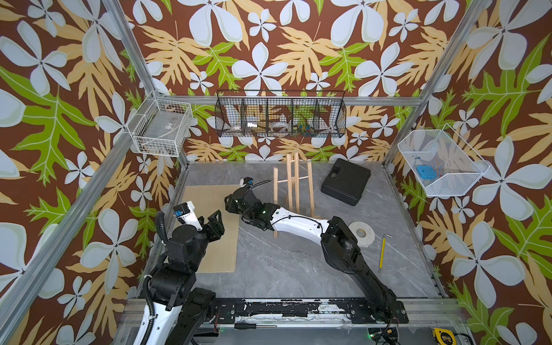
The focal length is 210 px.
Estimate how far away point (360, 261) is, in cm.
60.7
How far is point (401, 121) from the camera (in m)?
1.056
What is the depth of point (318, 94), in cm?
94.3
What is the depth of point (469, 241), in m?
0.721
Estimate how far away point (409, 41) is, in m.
0.786
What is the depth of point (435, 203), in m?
0.887
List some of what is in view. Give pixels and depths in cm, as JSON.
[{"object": "black plastic case", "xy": [350, 178], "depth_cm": 110.3}, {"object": "black wire basket", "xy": [268, 112], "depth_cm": 98.5}, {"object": "blue sponge", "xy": [427, 172], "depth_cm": 83.2}, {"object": "white tape roll in basket", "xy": [280, 126], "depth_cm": 100.0}]
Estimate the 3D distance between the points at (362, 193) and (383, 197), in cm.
10.5
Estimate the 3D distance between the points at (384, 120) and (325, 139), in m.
0.296
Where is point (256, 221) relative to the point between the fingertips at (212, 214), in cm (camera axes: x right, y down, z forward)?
15.1, 2.2, -2.1
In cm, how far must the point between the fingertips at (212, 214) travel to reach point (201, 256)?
17.2
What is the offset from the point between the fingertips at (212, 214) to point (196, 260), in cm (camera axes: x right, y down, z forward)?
1.1, 9.5, -16.8
